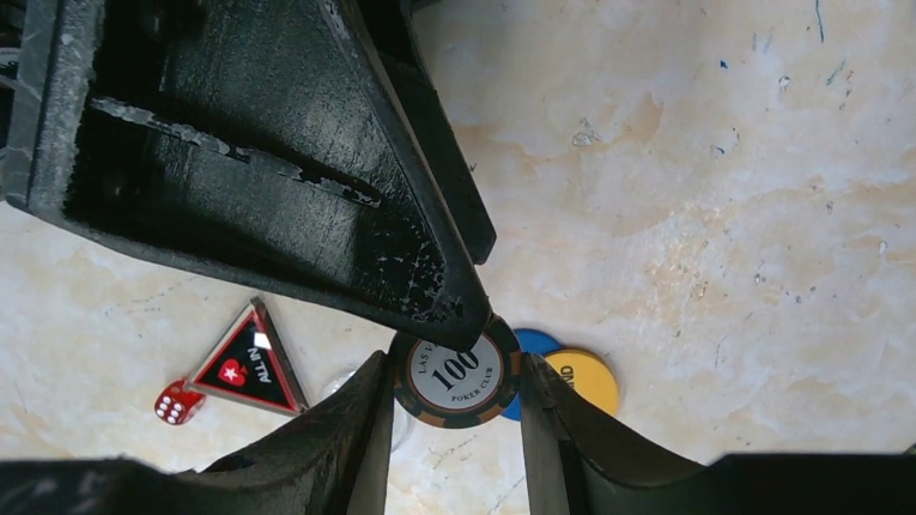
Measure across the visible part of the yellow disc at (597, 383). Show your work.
Real size: about 3.9 cm
Edge pixels: (561, 350), (619, 403)
Size in the image = sqrt((619 - 561)^2 + (403 - 350)^2) = 79 px
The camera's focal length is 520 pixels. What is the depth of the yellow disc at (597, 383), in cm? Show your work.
Distance from the camera = focal length * real size / size in the image = 520 * 3.9 / 79 = 25.7 cm
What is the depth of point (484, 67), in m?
0.224
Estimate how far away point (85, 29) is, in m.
0.076
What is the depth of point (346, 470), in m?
0.078
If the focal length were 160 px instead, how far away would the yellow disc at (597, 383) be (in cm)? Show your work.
Distance from the camera = focal length * real size / size in the image = 160 * 3.9 / 79 = 7.9 cm
